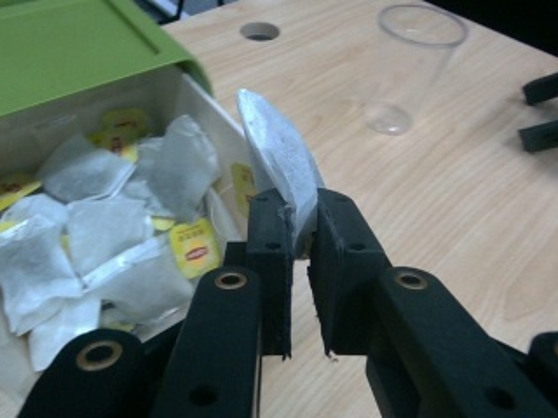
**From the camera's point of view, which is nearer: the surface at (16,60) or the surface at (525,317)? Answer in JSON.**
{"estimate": "surface at (16,60)"}

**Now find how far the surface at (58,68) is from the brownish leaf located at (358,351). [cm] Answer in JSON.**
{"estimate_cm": null}

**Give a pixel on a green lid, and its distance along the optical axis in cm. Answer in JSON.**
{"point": [16, 60], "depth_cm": 18.3}

